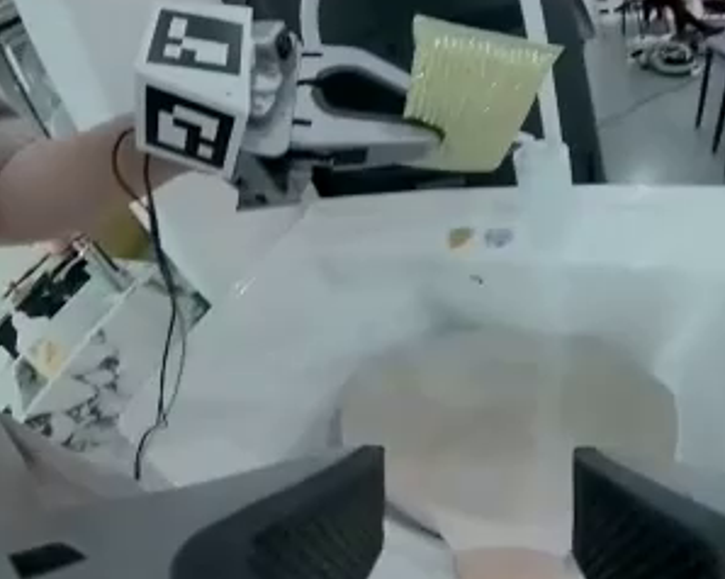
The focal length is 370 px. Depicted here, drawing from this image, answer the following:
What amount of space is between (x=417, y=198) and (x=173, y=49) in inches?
15.47

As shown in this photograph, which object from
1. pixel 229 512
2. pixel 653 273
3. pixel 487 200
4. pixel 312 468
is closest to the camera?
pixel 229 512

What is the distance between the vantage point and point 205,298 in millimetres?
804

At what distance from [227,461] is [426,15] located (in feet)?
2.077

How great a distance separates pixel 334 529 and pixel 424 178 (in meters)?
0.621

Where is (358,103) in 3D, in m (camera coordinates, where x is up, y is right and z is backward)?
(0.143, -0.008, -0.270)

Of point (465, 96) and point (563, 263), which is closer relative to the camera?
point (465, 96)

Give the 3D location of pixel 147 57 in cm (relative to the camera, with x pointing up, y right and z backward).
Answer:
(11.7, -11.9, -17.0)

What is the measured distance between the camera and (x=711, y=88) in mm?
1328

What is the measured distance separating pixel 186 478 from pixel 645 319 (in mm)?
513

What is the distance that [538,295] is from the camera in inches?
15.40

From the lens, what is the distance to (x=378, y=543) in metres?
0.110

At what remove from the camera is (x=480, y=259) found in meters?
0.405

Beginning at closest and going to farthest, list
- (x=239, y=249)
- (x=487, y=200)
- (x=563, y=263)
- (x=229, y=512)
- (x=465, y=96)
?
(x=229, y=512)
(x=465, y=96)
(x=563, y=263)
(x=487, y=200)
(x=239, y=249)

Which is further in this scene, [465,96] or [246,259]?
[246,259]

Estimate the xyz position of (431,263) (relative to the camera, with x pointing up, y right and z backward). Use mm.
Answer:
(31, 84, -447)

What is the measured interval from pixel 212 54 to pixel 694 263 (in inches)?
16.48

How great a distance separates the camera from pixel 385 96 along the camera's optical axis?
25.7 cm

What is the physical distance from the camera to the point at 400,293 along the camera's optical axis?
47.9 cm

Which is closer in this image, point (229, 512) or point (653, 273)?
point (229, 512)

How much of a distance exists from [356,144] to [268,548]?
0.217 meters

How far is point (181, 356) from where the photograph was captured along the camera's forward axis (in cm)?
49.1

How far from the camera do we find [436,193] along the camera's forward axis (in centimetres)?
51.0
